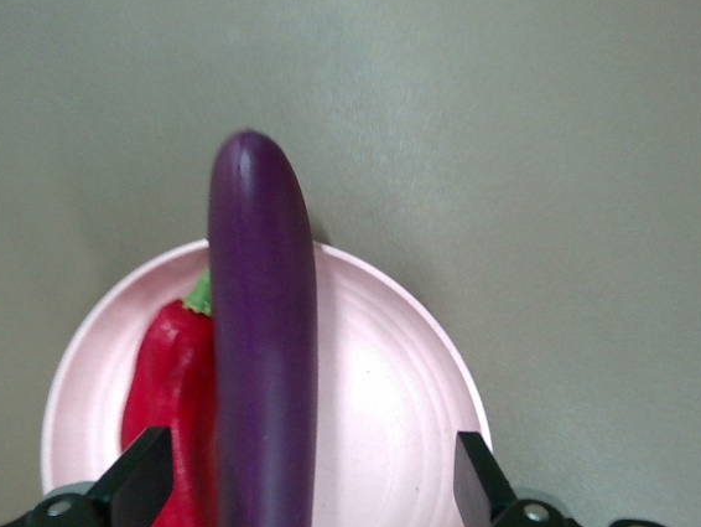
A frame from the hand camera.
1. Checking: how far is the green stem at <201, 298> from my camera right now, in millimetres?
Roughly 194 millimetres from the viewpoint.
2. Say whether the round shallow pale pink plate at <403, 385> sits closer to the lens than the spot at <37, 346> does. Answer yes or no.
Yes
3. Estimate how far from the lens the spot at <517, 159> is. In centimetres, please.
It's roughly 21.4 centimetres from the lens.
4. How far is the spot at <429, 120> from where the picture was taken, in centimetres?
22.1 centimetres, roughly.
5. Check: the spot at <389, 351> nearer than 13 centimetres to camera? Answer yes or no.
No
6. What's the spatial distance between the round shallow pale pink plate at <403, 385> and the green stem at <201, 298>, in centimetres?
roughly 9.4 centimetres
